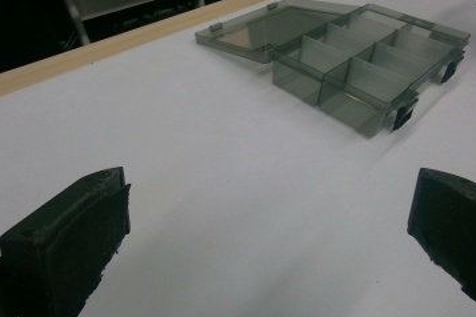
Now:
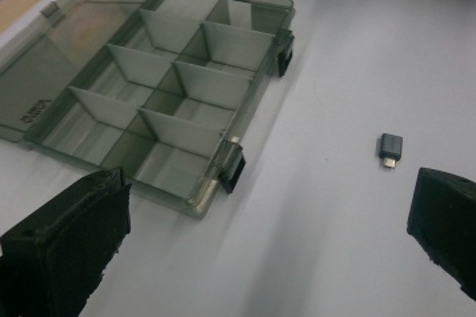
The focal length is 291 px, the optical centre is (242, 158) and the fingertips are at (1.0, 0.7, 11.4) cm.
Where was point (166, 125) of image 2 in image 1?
[362, 74]
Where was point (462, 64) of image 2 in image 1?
out of view
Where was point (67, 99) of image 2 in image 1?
[296, 43]
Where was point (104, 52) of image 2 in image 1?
[324, 27]
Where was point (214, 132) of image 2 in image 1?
[404, 82]
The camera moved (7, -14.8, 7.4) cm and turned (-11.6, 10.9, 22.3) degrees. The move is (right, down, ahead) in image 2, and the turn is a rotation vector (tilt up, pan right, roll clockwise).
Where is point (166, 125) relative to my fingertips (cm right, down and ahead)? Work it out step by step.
Same point in image 1: (362, 74)
Lens distortion: small
Corrected for the turn = (362, 74) rotated by (11.6, -10.9, -22.3) degrees = (257, -19)
Parallax in y = -19 − 125 = -144 px
Pixels from centre = -19 − 158 = -177 px
Depth = (focal length × move down − pixels from centre × move ahead) ÷ parallax = (291 × (-14.8) − (-177) × 7.4) ÷ (-144) = (-4306.8 − (-1309.8)) ÷ (-144) = -2997 ÷ (-144) = 20.8 cm
Right of the camera = (x − centre x) × depth ÷ focal length = (166 − 242) × 20.8 ÷ 291 = -5.4 cm
Down from the camera = (y − centre y) × depth ÷ focal length = (125 − 158) × 20.8 ÷ 291 = -2.4 cm
Offset = (right, down, depth) − fingertips = (-5.4, -2.4, 20.8) − (1.0, 0.7, 11.4) = (-6.4, -3.1, 9.4) cm
Is that point where the fingertips would close? no
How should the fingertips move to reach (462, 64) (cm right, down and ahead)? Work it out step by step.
Same point in image 1: out of view, so can't triangulate
Depth ≈ 25.5 cm
Right of the camera ≈ 19.5 cm
Down from the camera ≈ -8.4 cm
Offset = (right, down, depth) − fingertips = (19.5, -8.4, 25.5) − (1.0, 0.7, 11.4) = (18.5, -9.1, 14.1) cm
Is that point where the fingertips would close? no
